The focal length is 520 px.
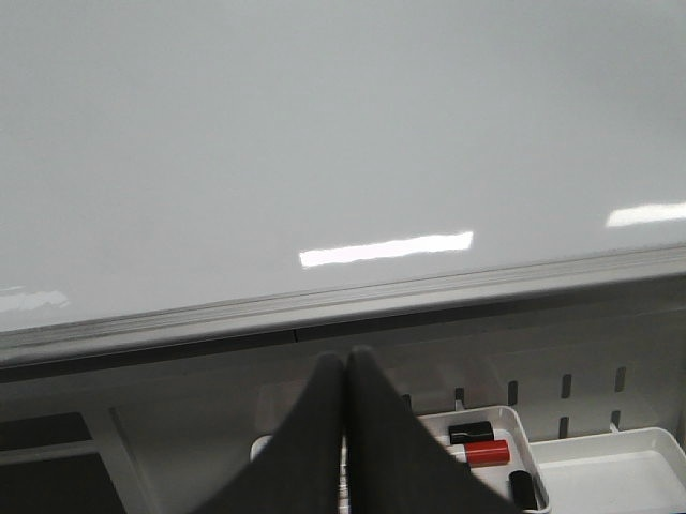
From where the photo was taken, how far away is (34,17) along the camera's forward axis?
323 millimetres

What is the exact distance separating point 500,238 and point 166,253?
19.7 cm

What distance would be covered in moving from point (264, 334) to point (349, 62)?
17.0cm

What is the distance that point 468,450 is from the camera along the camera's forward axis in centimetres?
37.8

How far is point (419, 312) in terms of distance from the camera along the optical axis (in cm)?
30.7

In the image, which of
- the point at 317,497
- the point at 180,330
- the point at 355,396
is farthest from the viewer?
the point at 180,330

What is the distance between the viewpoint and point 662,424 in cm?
41.3

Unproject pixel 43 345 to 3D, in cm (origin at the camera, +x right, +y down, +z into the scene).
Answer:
(-17.7, 5.8, 30.8)

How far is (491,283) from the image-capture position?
0.305m

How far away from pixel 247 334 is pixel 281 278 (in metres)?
0.038

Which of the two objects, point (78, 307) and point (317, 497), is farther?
point (78, 307)

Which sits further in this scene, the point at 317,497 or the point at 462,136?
the point at 462,136

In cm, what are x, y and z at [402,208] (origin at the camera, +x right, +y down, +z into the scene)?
(3.3, -2.2, 31.0)

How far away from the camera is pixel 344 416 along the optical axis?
0.090 metres

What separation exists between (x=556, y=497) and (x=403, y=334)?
0.640ft

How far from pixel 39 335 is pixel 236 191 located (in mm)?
143

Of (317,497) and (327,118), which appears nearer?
(317,497)

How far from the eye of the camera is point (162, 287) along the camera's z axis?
31.2 centimetres

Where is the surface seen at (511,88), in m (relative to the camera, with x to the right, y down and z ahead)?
(0.097, -0.093, 0.311)

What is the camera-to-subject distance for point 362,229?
0.311m

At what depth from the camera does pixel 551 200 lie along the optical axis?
0.308m

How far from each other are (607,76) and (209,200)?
245mm

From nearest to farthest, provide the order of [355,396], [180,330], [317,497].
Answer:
[317,497] → [355,396] → [180,330]
